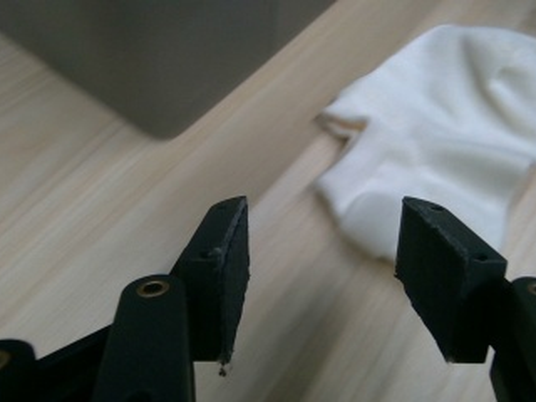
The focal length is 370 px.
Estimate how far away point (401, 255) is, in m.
0.097
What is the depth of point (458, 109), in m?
0.175
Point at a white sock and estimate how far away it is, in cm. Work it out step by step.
Pixel: (449, 121)
Opposite edges: (346, 89), (522, 182)
Apparent span = √((522 − 346)² + (182 − 89)²) = 199 px
True span ≈ 8.8 cm
Depth = focal length × true span ÷ apparent span = 370 × 8.8 ÷ 199 = 16.4 cm
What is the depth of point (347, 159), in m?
0.147
